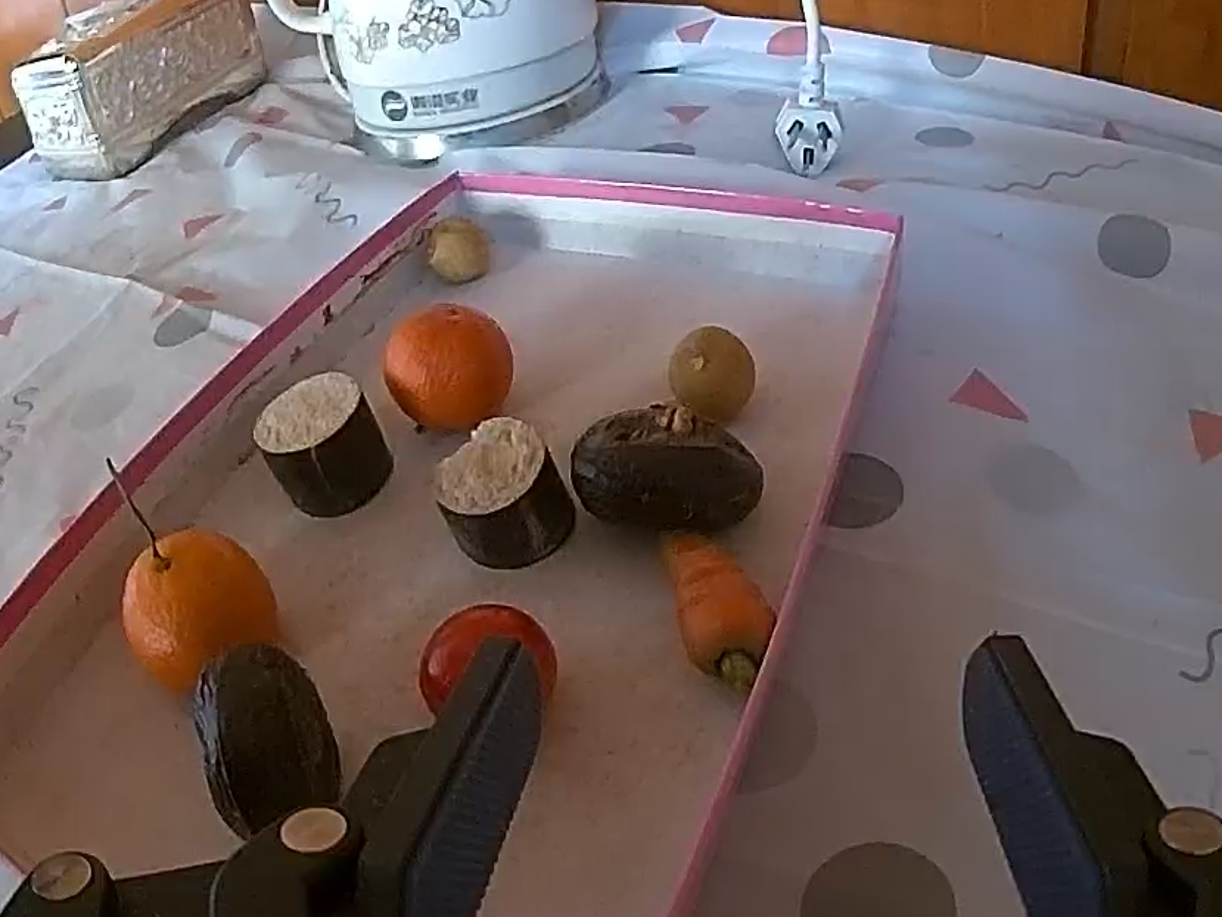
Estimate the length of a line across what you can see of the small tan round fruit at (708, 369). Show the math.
Real size ≈ 2.6 cm
Edge pixels: (676, 346), (749, 398)
Size in the image = √((749 − 676)² + (398 − 346)²) = 90 px
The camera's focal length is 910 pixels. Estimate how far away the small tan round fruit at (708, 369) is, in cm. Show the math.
Distance from the camera = focal length × real size ÷ size in the image = 910 × 2.6 ÷ 90 = 26.3 cm
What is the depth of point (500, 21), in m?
0.413
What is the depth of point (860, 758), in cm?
18.7
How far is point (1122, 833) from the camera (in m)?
0.074
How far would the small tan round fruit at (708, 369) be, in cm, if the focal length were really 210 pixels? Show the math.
Distance from the camera = focal length × real size ÷ size in the image = 210 × 2.6 ÷ 90 = 6.1 cm
